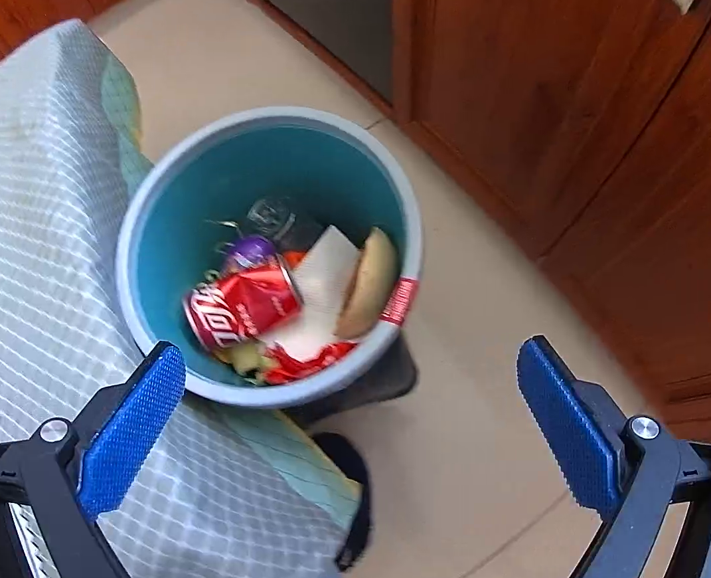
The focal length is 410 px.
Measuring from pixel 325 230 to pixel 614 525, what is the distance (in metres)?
0.362

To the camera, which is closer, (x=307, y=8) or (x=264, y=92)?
(x=307, y=8)

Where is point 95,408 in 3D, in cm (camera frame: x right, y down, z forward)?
(-5.9, 3.0, 7.7)

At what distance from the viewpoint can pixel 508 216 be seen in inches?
23.21

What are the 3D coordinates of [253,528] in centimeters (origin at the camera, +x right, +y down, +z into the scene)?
(-5.7, 13.9, 20.0)

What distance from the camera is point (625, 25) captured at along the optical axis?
22.3cm

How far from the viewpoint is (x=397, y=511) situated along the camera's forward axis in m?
0.598

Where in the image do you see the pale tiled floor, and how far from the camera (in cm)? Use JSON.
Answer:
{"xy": [490, 399], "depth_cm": 63.6}

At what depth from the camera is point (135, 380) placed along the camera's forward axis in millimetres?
88

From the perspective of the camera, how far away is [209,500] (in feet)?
0.629

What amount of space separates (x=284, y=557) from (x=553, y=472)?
56.4 centimetres

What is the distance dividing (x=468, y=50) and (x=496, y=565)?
0.777 m

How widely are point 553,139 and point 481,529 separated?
1.957ft

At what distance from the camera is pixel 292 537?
212 millimetres

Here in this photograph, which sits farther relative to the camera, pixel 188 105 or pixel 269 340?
pixel 188 105

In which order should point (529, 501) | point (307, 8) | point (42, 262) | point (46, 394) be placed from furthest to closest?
point (307, 8), point (529, 501), point (42, 262), point (46, 394)

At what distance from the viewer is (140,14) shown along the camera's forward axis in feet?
3.428

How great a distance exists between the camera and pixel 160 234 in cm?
31.8
